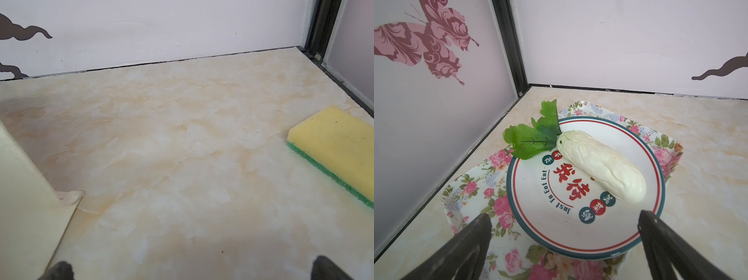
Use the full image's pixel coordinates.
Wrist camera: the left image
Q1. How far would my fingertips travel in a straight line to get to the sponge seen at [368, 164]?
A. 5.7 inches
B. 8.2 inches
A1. B

